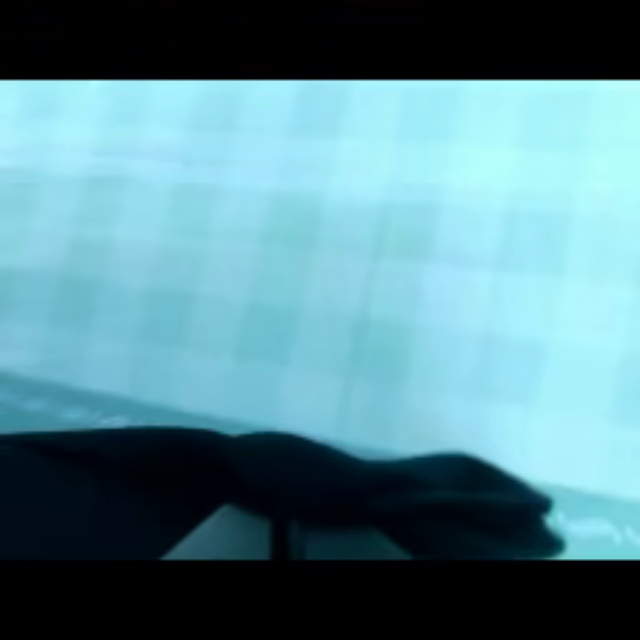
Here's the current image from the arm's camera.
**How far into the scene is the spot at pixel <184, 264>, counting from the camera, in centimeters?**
48.2 cm

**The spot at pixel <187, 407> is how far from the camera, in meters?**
0.453 m

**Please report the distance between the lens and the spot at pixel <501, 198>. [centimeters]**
42.4 cm

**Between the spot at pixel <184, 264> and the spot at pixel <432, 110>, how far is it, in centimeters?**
20.4 cm

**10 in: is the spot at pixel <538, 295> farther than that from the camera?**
yes

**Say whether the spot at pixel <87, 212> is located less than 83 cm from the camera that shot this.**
yes

